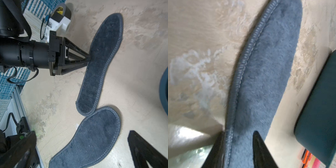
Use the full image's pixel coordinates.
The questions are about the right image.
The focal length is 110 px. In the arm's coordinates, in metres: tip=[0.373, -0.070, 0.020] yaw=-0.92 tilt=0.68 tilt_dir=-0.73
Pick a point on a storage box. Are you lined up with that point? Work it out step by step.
Storage box: at (332, 101)
Where the gripper would land if lowered straight down: (239, 135)
Error right in the picture ≈ 0.190 m
Error up in the picture ≈ -0.029 m (measured in the arm's xy plane; from this camera angle, the point appears above the landing spot)
Picture right, in the arm's axes = (cos(yaw), sin(yaw)) = (cos(-0.92), sin(-0.92)) = (0.606, -0.796)
Picture up, in the arm's axes = (-sin(yaw), cos(yaw)) = (0.796, 0.606)
Move = error right × picture right + error up × picture up = 0.190 × (0.606, -0.796) + (-0.029) × (0.796, 0.606) = (0.092, -0.169) m
New position = tip + move = (0.373, -0.070) + (0.092, -0.169) = (0.465, -0.239) m
Length of the move = √(0.092² + (-0.169)²) = 0.192 m
Lined up (within 0.02 m)? 0.192 ≥ 0.02, so no
